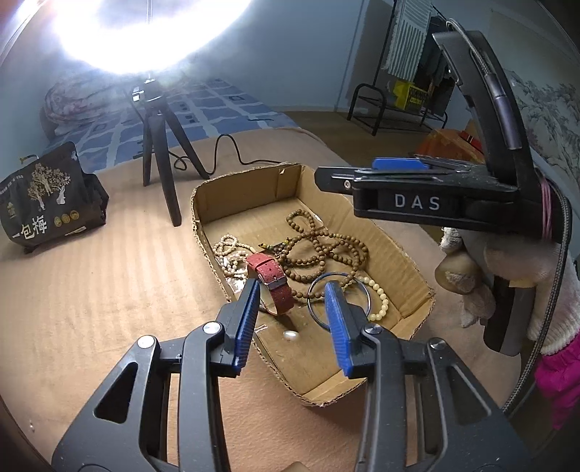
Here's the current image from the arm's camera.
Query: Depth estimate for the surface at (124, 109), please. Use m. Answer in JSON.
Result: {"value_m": 0.670}
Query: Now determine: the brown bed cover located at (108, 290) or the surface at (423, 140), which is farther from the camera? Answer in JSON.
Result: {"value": "surface at (423, 140)"}
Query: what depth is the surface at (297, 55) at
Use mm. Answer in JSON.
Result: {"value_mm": 1358}
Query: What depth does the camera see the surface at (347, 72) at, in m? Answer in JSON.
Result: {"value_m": 1.643}
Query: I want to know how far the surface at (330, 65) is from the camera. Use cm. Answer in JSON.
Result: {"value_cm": 153.4}
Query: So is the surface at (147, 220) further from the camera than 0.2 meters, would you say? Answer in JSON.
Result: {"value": true}
